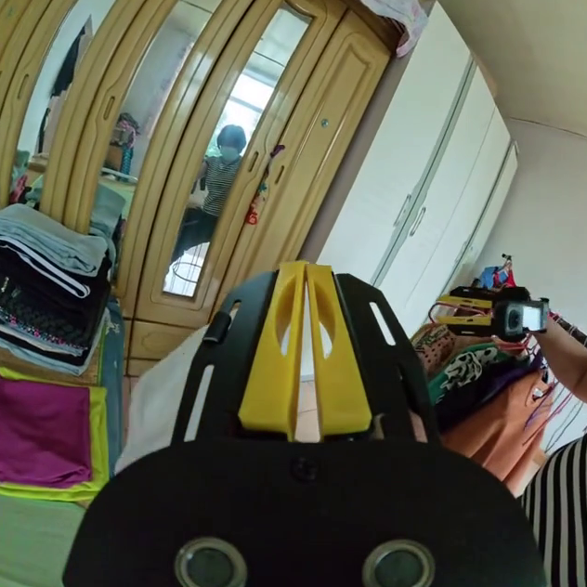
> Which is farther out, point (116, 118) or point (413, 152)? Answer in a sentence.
My answer is point (413, 152).
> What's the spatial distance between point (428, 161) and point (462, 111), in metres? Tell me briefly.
approx 0.58m
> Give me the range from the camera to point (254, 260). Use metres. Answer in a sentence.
The depth is 1.41m.
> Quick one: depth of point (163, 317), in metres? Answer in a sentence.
That's 1.28m.
